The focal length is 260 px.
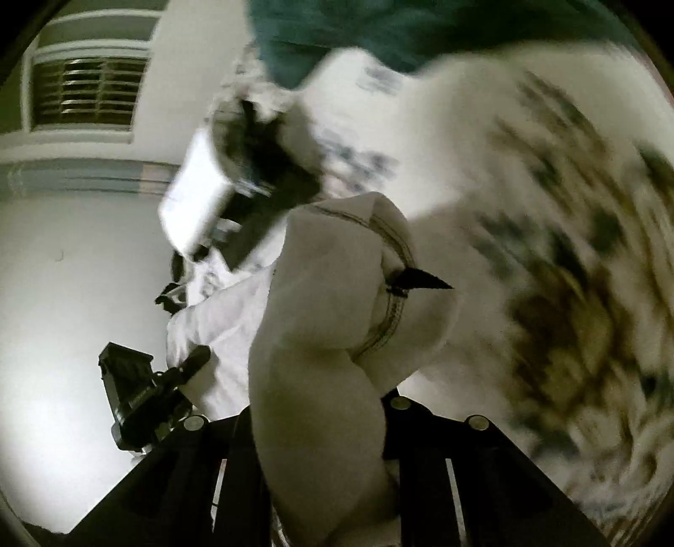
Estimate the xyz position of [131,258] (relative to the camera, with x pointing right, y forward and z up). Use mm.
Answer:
(-1612, 1554, 206)

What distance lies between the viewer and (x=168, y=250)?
181.8 centimetres

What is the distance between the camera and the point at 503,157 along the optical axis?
0.640 ft

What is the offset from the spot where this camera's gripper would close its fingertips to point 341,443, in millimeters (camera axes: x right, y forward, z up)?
(0, -73, -4)

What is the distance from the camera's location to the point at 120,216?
1.508m

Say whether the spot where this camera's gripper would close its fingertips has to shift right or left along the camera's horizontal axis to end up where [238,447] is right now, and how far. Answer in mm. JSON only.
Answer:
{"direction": "left", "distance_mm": 29}

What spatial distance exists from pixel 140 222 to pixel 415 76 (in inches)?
88.43

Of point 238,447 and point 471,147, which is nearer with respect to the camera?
point 238,447

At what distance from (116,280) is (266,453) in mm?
2133

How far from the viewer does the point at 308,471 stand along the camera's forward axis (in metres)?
0.051

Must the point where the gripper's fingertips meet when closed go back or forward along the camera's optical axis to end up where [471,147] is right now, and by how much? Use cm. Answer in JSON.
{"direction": "forward", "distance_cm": 9.0}

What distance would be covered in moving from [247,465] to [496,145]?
0.307 m

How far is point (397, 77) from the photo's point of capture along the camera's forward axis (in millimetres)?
277

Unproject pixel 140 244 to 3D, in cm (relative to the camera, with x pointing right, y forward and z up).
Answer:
(-159.0, 162.8, 32.8)

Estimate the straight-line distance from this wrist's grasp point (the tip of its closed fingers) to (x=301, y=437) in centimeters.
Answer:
7.5

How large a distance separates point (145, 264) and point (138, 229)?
0.321 m

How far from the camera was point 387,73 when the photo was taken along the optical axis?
0.948 ft

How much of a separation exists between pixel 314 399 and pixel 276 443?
1.6 centimetres

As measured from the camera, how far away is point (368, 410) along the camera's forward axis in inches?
2.53

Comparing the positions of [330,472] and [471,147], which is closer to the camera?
[330,472]

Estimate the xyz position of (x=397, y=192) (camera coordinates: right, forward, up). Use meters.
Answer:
(0.074, 0.290, 0.111)

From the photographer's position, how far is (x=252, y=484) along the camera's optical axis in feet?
0.148

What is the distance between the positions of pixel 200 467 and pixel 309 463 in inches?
1.22

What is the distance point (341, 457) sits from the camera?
0.054m
